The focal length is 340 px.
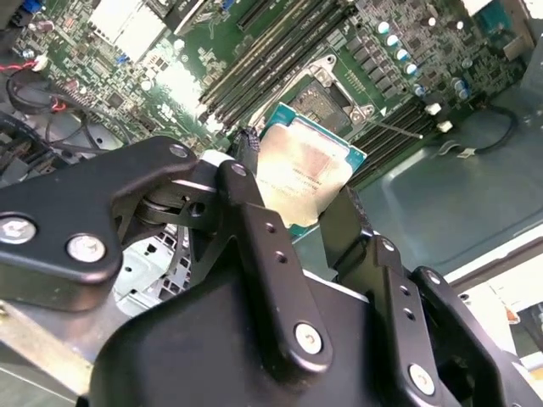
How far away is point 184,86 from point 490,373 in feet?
0.934

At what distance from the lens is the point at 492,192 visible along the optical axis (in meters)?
0.230

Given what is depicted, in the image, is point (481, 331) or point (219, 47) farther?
point (219, 47)

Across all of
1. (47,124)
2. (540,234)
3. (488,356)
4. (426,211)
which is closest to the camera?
(488,356)

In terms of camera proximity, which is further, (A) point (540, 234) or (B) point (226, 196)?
(A) point (540, 234)

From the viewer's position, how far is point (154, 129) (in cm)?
31.5

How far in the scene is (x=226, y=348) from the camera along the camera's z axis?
6.1 centimetres

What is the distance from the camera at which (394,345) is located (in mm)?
75

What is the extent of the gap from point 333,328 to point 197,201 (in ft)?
0.180

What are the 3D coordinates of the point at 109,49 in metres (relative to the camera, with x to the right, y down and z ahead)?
(-0.135, -0.126, 0.278)

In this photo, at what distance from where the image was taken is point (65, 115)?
0.313 metres

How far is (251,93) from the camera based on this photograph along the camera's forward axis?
0.292 m

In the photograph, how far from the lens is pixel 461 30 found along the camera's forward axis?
0.864ft

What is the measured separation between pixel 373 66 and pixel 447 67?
6.3 centimetres

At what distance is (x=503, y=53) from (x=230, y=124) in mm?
224

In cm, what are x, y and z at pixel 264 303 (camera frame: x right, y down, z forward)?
(-0.1, 2.1, 6.7)

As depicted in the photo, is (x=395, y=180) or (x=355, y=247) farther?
(x=395, y=180)

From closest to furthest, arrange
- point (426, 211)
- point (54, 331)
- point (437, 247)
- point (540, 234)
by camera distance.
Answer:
point (54, 331) < point (540, 234) < point (437, 247) < point (426, 211)

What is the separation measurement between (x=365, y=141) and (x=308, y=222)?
0.174m

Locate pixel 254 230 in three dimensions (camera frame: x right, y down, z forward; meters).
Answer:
(-0.004, 0.007, 0.084)

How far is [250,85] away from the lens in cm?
28.7

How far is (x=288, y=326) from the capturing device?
0.206 feet
